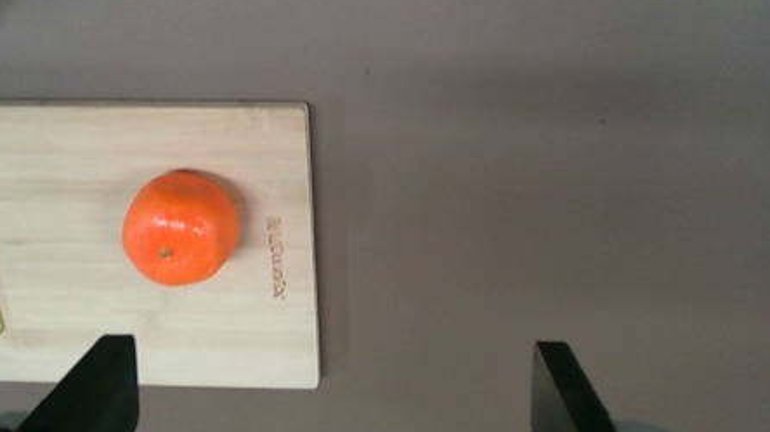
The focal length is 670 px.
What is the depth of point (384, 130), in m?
0.475
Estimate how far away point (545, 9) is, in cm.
44.3
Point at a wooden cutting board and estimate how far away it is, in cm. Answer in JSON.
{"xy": [47, 176], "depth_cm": 48.0}
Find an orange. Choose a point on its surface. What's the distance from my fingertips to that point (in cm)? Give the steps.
Where the fingertips would meet: at (336, 377), depth ≈ 16.4 cm
Orange: at (182, 219), depth ≈ 43.0 cm
Ahead = object depth − fingertip depth = 43.0 − 16.4 = 26.6 cm
Right of the fingertips ≈ -11.5 cm
Down from the fingertips ≈ -0.1 cm
Total distance = √(ahead² + right² + down²) = √(26.6² + (-11.5)² + (-0.1)²) = 29.0 cm
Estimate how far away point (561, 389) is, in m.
0.127
